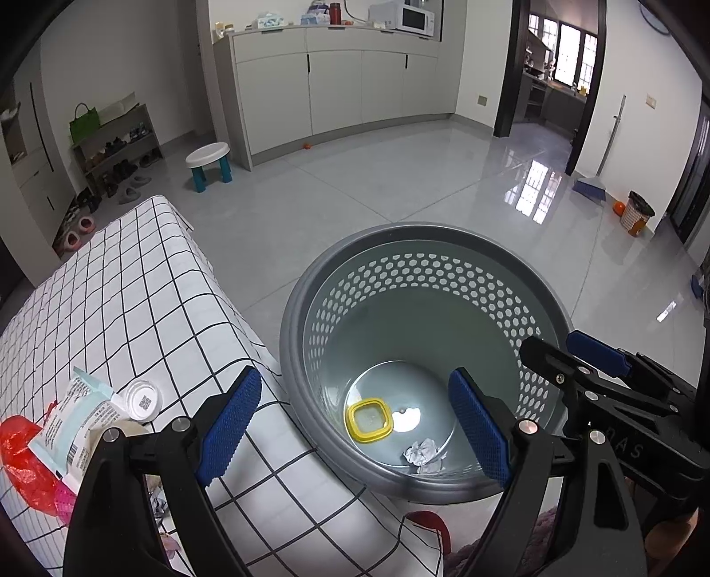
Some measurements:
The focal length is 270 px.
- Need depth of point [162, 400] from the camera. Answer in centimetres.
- 17.8cm
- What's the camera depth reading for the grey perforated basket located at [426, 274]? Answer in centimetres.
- 32.3cm
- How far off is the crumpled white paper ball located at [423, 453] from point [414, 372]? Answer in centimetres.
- 14.2cm
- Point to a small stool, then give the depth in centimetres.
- [208, 160], 112.3cm
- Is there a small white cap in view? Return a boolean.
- True
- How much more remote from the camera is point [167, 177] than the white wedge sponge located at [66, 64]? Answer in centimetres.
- The camera can't see the white wedge sponge from here.
